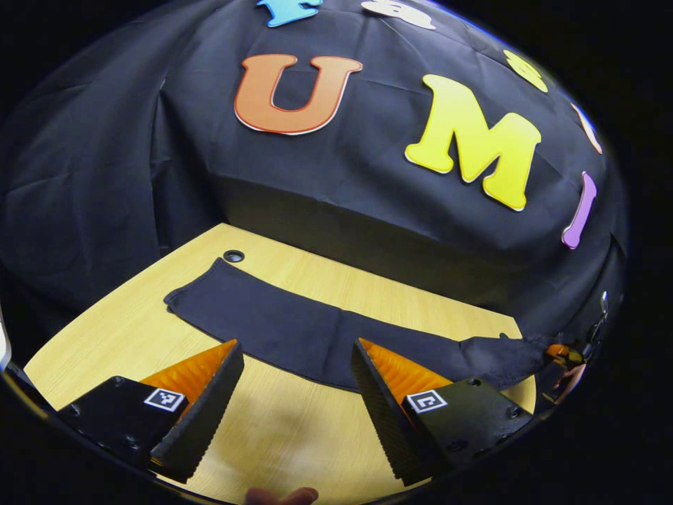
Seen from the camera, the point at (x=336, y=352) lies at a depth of 0.36 m.
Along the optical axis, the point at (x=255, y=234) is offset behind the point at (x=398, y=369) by 0.55 m.
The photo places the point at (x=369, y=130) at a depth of 0.39 m.
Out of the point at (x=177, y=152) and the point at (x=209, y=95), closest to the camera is the point at (x=209, y=95).
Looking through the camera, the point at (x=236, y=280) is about 0.45 m away.
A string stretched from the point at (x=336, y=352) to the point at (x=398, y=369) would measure 0.29 m.
